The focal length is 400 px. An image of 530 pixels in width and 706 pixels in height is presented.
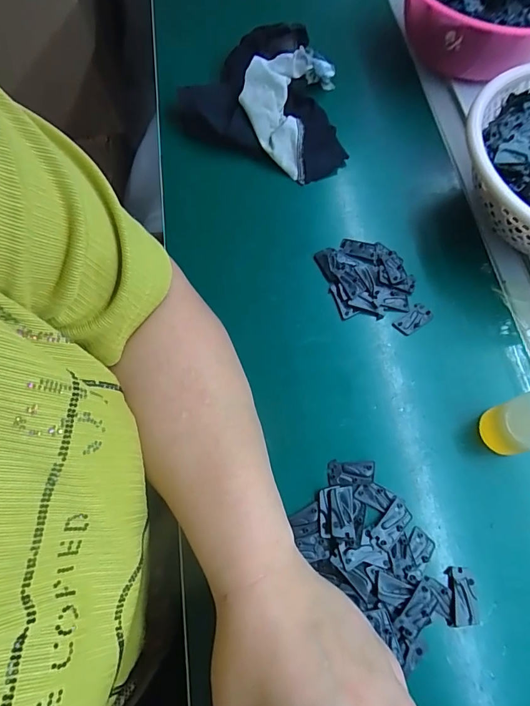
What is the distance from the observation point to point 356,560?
0.276m

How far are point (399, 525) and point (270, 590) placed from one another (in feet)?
0.377

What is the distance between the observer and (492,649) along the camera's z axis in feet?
0.875

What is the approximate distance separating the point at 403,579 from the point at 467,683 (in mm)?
70

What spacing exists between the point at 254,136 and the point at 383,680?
0.439m

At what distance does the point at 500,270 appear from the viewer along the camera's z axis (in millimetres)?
366

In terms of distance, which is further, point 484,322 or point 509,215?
point 484,322

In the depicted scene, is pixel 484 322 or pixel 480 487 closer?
pixel 480 487

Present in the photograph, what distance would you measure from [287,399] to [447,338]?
150 mm

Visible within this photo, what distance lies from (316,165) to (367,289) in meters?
0.143

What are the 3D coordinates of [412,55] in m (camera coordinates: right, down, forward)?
(0.166, -0.334, 0.446)

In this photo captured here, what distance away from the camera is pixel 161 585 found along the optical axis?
1.050 feet

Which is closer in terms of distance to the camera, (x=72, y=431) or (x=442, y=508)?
(x=72, y=431)

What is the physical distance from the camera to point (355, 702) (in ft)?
0.636

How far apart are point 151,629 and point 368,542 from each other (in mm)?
184

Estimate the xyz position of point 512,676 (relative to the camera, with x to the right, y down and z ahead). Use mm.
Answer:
(162, 210, 263)

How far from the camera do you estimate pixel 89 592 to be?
194 mm

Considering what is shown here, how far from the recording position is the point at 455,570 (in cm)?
28.0

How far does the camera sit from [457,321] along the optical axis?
35.1 centimetres

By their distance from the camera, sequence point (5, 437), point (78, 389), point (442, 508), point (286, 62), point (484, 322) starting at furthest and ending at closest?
point (286, 62) → point (484, 322) → point (442, 508) → point (78, 389) → point (5, 437)

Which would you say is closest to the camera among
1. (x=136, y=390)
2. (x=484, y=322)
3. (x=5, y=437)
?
(x=5, y=437)

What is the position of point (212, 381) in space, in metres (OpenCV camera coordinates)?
(-0.034, 0.018, 0.262)

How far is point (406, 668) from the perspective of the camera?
0.259m
